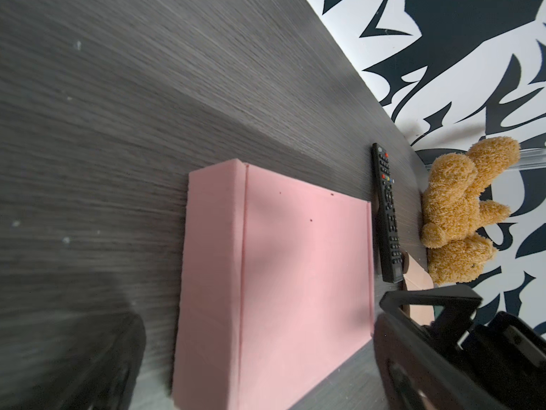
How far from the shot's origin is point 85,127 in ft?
0.295

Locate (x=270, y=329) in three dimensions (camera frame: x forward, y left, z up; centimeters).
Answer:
(10.6, 0.2, -5.0)

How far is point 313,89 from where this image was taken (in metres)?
0.235

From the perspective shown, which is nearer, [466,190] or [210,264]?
[210,264]

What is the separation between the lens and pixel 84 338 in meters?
0.088

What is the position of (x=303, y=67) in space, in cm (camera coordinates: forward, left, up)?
(22.3, -2.8, 12.2)

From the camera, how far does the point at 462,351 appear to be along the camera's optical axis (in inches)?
8.78

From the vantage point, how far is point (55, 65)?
83mm

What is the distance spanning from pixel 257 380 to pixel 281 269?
0.042 m

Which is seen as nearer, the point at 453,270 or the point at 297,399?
the point at 297,399

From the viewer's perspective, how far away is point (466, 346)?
0.225m

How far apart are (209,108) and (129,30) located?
0.051 meters

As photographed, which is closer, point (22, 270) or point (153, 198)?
point (22, 270)

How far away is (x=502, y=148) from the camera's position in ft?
1.649

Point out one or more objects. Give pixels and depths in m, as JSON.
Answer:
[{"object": "remote", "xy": [388, 215], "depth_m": 0.327}]

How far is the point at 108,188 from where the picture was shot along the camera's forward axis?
96 millimetres

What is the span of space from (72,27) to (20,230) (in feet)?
0.251

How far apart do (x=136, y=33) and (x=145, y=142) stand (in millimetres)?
50
